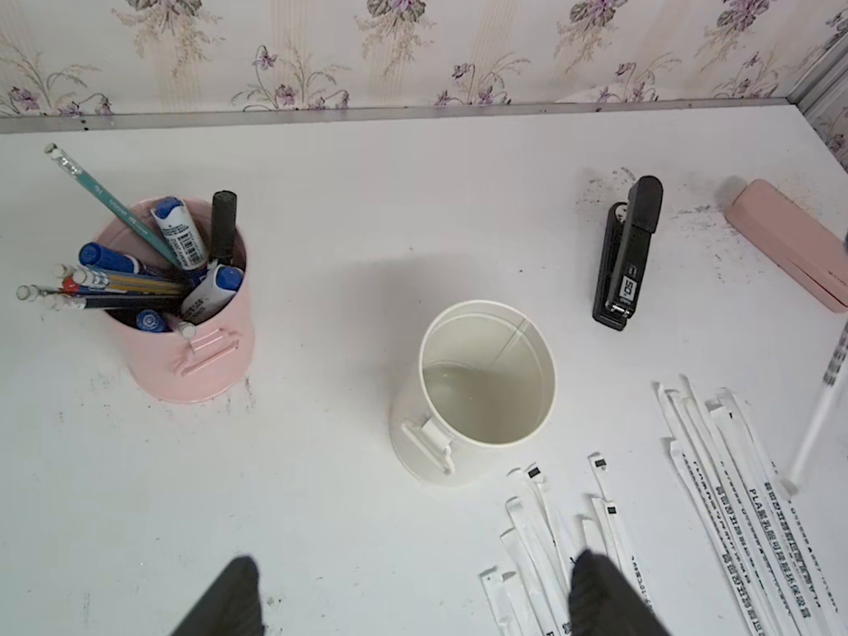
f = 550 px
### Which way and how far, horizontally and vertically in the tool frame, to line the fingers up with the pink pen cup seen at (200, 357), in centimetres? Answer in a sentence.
The in-plane displacement from the gripper axis to the pink pen cup seen at (200, 357) amounts to 14.5 cm to the left and 11.4 cm down.

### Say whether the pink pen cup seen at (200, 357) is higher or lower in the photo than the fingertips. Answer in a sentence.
In the photo, the pink pen cup seen at (200, 357) appears higher than the fingertips.

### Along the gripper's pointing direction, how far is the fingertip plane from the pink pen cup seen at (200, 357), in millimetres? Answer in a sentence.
The remaining forward travel before the fingers are even with the pink pen cup seen at (200, 357) is 224 mm.

